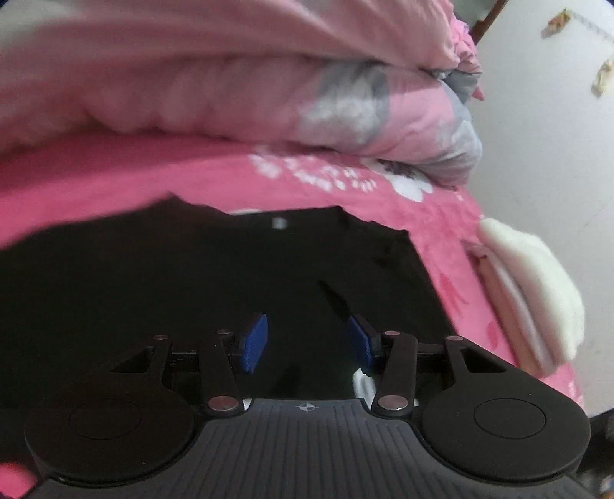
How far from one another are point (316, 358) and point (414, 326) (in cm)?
12.6

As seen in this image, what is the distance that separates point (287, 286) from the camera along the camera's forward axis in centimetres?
25.7

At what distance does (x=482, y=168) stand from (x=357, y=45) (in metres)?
1.412

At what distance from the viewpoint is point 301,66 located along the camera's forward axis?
0.299 m

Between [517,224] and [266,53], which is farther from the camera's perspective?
[517,224]

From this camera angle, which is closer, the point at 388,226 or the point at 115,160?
the point at 115,160

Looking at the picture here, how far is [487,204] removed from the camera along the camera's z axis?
132.7 cm

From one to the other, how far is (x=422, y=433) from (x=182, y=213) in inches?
10.04

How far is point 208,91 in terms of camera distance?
268 mm

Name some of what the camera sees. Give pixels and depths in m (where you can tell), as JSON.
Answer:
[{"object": "pink bed sheet", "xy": [115, 184], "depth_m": 0.237}, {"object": "white wall", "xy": [557, 134]}, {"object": "folded pink flowered quilt", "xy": [230, 85], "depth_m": 0.275}, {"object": "black T-shirt", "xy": [200, 276], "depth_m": 0.222}]

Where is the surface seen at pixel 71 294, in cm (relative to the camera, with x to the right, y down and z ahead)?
(-17.7, 3.2, 15.9)

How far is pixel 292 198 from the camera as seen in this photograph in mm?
338

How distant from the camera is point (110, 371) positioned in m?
0.064

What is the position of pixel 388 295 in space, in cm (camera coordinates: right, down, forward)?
(8.5, 4.8, 29.9)

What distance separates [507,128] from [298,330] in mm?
1614

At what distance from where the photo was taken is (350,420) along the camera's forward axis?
0.190ft

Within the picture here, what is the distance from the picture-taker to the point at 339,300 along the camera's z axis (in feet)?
0.889

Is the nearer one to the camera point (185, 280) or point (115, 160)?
point (185, 280)
